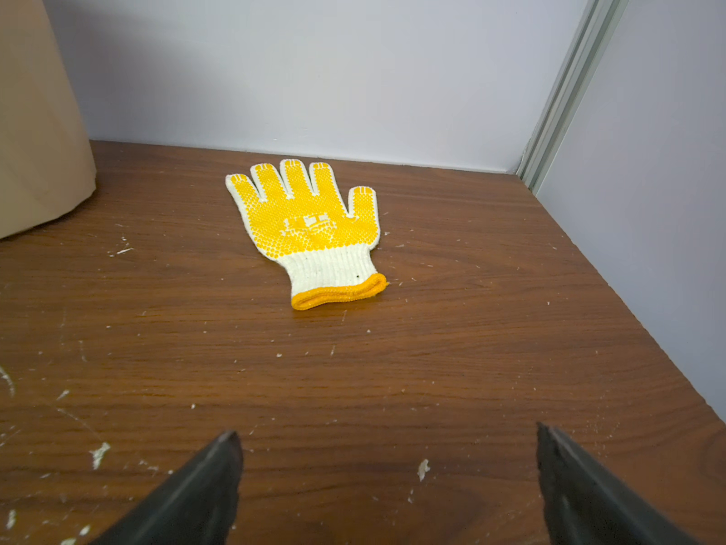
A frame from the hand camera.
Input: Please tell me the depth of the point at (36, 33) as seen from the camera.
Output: 227 millimetres
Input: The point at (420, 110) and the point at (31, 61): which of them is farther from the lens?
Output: the point at (420, 110)
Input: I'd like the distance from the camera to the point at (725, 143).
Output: 242 millimetres
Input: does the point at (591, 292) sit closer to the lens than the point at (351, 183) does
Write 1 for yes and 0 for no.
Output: 1
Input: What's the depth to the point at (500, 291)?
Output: 270 millimetres
